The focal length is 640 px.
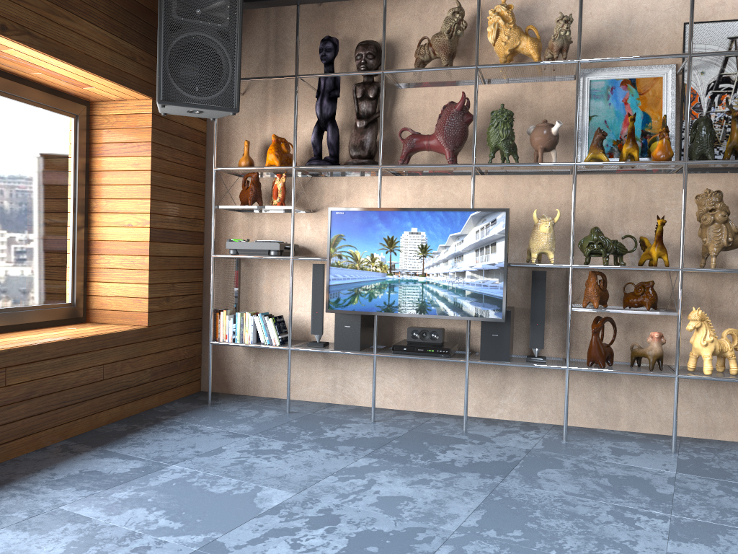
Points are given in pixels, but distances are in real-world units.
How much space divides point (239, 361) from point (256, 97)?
1878 millimetres

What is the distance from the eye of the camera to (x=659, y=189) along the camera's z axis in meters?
3.79

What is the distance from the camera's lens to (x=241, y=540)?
2.23 m

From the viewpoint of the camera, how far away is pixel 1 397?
296cm

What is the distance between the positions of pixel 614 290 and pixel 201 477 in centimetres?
258

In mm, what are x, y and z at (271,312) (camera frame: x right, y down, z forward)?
(-687, 260, 4495)

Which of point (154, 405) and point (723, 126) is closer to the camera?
point (723, 126)

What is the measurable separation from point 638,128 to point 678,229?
639 millimetres

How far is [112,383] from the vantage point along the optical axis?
3.72m

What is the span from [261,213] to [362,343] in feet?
4.04

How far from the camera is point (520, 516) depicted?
252 centimetres

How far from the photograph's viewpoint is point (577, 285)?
12.9 ft

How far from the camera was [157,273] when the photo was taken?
4.10m

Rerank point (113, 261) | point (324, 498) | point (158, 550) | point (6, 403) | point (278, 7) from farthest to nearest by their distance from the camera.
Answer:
point (278, 7)
point (113, 261)
point (6, 403)
point (324, 498)
point (158, 550)

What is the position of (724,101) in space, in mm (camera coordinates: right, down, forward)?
(2031, -994, 3649)

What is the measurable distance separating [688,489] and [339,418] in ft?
6.42

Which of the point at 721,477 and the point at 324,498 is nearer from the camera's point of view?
the point at 324,498

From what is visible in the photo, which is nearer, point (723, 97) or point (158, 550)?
point (158, 550)

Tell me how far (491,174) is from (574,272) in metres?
0.79

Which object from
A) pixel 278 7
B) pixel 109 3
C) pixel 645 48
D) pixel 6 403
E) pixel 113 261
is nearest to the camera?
pixel 6 403

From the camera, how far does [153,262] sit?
4.06 metres

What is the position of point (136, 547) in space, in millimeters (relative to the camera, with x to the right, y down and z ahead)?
(-783, 917, 2154)

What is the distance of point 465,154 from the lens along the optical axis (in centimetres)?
410
